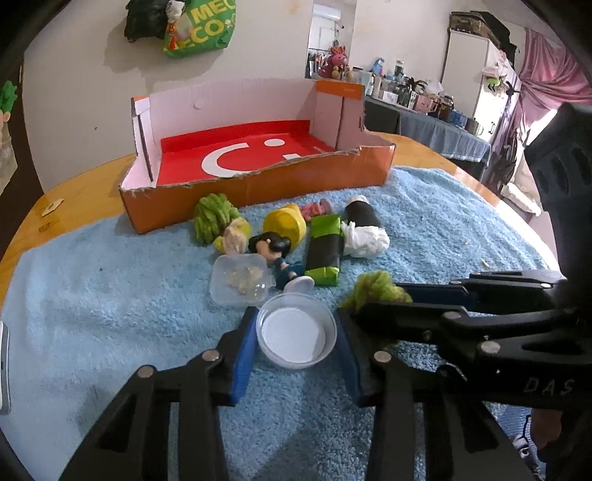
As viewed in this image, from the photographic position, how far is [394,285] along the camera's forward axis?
4.37 inches

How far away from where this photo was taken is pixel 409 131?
773mm

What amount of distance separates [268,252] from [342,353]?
80 mm

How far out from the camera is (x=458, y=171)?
0.394 m

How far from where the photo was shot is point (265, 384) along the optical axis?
0.327ft

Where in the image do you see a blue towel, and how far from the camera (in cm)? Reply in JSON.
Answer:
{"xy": [111, 303], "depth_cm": 11.6}

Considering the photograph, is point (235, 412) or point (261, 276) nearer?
point (235, 412)

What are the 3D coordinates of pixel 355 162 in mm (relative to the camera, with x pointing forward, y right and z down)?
(201, 56, -91)

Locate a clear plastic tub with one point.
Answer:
[241,281]

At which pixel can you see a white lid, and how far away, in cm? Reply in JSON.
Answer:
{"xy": [294, 337], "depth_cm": 11.1}

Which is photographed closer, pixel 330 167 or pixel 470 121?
pixel 330 167

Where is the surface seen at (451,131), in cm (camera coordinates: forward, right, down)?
(85.5, 82.0, -66.1)

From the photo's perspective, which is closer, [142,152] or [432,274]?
[432,274]

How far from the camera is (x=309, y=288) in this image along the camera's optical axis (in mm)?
138

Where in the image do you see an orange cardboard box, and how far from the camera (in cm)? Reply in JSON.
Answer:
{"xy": [255, 185], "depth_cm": 17.5}

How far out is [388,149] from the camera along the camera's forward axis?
8.21 inches

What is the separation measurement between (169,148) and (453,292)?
38.7 cm

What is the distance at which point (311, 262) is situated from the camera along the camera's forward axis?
0.148 m

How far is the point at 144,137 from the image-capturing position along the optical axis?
19.9 cm

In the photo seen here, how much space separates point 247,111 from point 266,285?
1.018ft

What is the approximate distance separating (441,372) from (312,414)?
6.3 centimetres

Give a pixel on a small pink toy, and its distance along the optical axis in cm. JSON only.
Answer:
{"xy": [316, 209], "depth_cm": 18.3}
